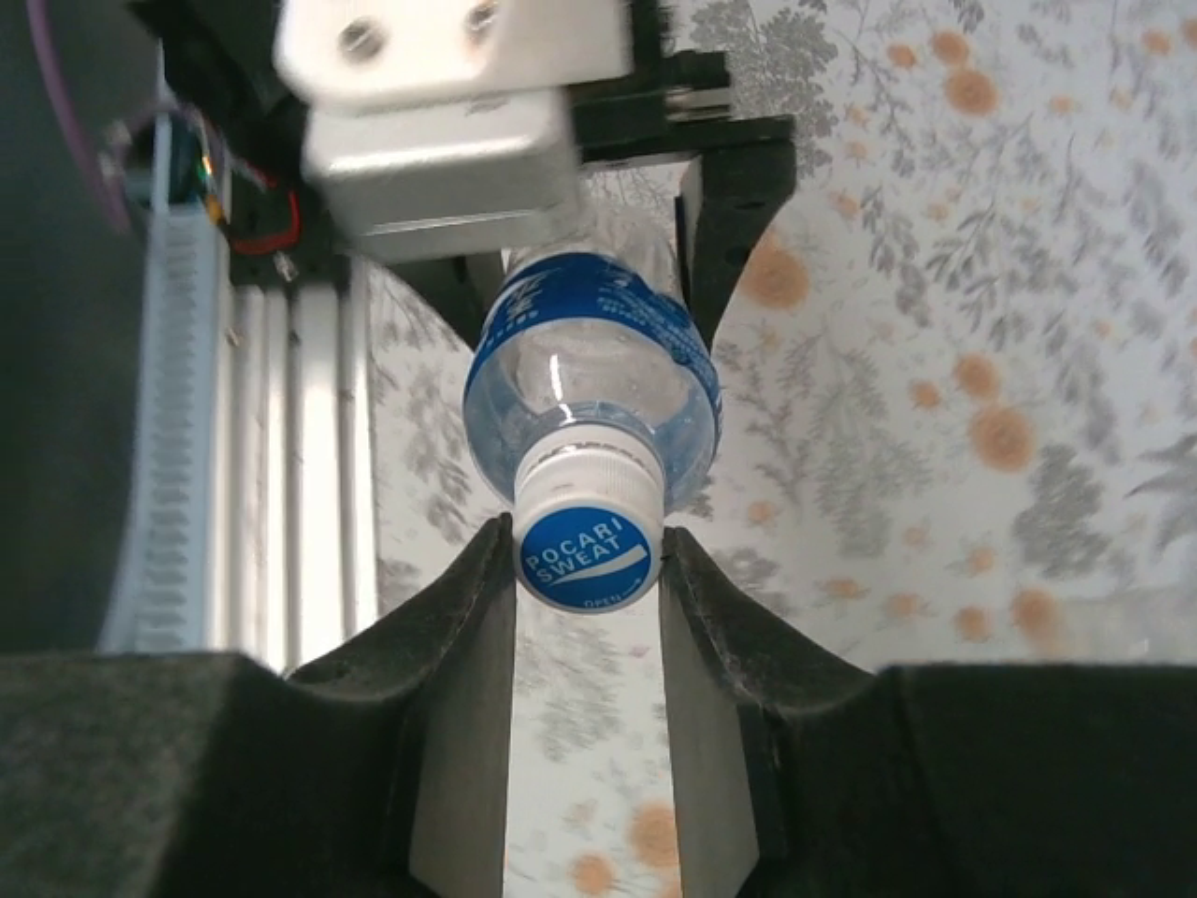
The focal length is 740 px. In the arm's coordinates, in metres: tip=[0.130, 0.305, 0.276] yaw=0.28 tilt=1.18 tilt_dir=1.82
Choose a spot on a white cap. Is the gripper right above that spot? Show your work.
White cap: at (588, 515)
Going straight down, the gripper lands at: (593, 540)
Gap right in the image ≈ -0.002 m
Gap up in the image ≈ 0.001 m
Image right, in the arm's axes = (cos(yaw), sin(yaw)) = (cos(0.28), sin(0.28)) = (0.961, 0.276)
Image up, in the arm's axes = (-sin(yaw), cos(yaw)) = (-0.276, 0.961)
Move = gap right * image right + gap up * image up = -0.002 * (0.961, 0.276) + 0.001 * (-0.276, 0.961) = (-0.002, 0.000) m
Target = tip + move = (0.130, 0.305) + (-0.002, 0.000) = (0.128, 0.305) m
Length of the move = sqrt((-0.002)^2 + 0.000^2) = 0.002 m
Lined up (within 0.02 m)? 0.002 < 0.02, so yes
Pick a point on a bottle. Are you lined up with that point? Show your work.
Bottle: at (591, 384)
Going straight down, the gripper lands at: (593, 540)
Gap right in the image ≈ 0.000 m
Gap up in the image ≈ 0.034 m
Image right, in the arm's axes = (cos(yaw), sin(yaw)) = (cos(0.28), sin(0.28)) = (0.961, 0.276)
Image up, in the arm's axes = (-sin(yaw), cos(yaw)) = (-0.276, 0.961)
Move = gap right * image right + gap up * image up = 0.000 * (0.961, 0.276) + 0.034 * (-0.276, 0.961) = (-0.009, 0.033) m
Target = tip + move = (0.130, 0.305) + (-0.009, 0.033) = (0.121, 0.338) m
Length of the move = sqrt((-0.009)^2 + 0.033^2) = 0.034 m
Lined up (within 0.02 m)? 0.034 >= 0.02, so no
